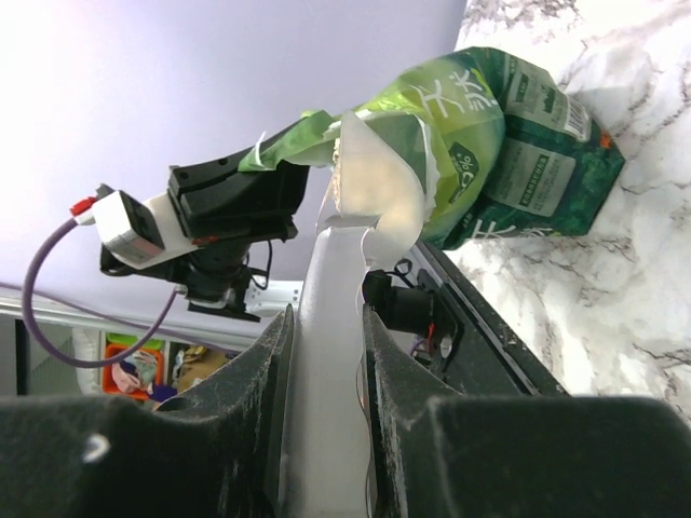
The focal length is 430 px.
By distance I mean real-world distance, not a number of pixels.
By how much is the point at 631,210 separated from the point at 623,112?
0.251ft

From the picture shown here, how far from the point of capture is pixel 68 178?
78.6cm

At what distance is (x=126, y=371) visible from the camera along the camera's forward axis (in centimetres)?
239.7

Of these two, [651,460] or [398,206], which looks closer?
[651,460]

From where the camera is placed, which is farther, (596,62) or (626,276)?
(596,62)

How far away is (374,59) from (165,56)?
0.363 metres

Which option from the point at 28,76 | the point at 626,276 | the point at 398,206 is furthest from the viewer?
the point at 28,76

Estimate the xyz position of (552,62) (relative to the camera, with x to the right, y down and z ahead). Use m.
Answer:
(0.197, -0.192, 0.405)

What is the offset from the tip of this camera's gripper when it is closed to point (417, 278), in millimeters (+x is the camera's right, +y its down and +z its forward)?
(118, 9, 540)

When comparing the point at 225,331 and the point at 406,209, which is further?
the point at 225,331

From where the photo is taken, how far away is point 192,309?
67.9 cm

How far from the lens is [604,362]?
0.278m

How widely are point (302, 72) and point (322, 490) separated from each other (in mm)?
768

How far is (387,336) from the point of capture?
11.4 centimetres

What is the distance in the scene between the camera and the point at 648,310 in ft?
0.822

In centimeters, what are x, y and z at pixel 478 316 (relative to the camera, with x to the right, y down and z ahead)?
(14.7, 6.2, 47.6)

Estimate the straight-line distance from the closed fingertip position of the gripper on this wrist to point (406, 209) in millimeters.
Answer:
63

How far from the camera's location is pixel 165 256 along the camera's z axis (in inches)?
13.74

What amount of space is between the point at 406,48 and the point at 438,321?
492 millimetres

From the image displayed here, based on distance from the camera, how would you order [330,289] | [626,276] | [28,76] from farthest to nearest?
[28,76] > [626,276] > [330,289]

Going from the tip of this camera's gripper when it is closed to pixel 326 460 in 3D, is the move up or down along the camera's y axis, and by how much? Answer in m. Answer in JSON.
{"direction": "down", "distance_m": 0.024}

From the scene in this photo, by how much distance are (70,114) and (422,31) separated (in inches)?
25.32

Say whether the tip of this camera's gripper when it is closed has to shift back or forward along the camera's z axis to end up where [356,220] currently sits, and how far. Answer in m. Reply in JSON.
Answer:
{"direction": "forward", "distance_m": 0.027}

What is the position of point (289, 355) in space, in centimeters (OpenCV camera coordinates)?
(-1.6, 2.6, 11.5)

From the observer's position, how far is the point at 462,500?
1.24 inches

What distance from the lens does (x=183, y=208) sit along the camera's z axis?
0.331m

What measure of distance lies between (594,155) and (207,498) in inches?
12.37
